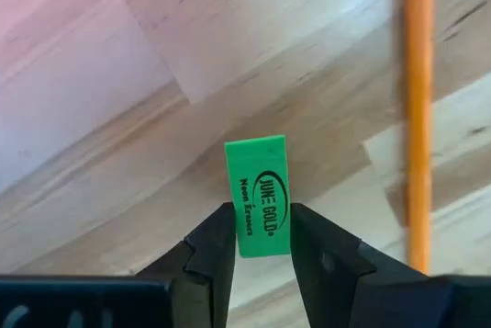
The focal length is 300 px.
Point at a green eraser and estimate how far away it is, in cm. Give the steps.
Pixel: (261, 195)
Endpoints: (254, 139), (264, 256)
Apparent span = √((264 − 254)² + (256 − 139)²) = 117 px
True span ≈ 4.0 cm
Distance from the camera = focal length × true span / apparent span = 300 × 4.0 / 117 = 10.3 cm
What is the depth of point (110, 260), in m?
0.13
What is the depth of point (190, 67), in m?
0.10
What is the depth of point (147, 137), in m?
0.11
